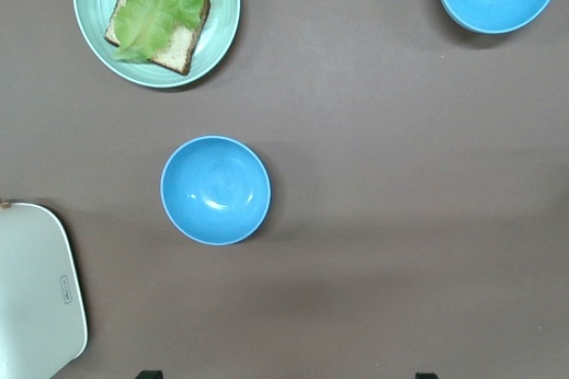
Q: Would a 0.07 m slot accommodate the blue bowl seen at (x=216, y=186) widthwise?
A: No
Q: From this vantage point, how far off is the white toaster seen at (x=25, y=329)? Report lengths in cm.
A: Estimated at 48.5 cm.
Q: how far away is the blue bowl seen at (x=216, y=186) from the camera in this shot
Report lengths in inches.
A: Somewhere near 22.0 in.
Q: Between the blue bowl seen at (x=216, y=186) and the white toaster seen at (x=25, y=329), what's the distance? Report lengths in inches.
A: About 10.8 in apart.
